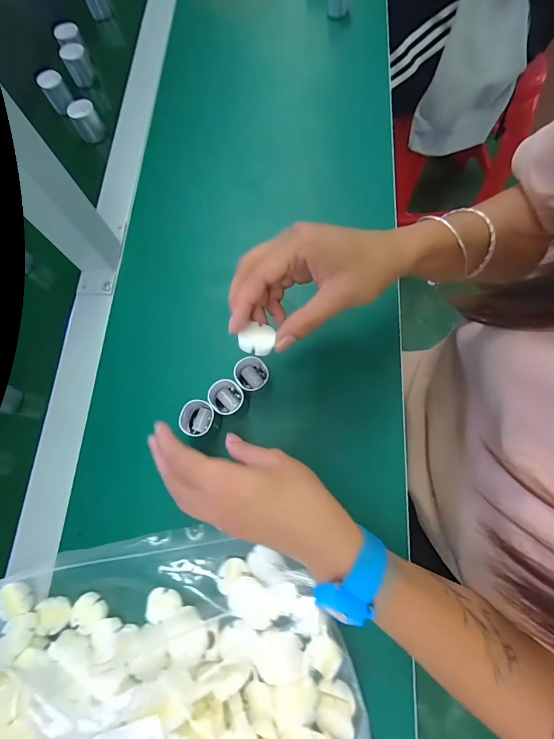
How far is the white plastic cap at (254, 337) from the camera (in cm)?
26.1
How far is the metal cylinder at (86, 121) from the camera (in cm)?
44.9
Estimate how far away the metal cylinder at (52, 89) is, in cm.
46.5
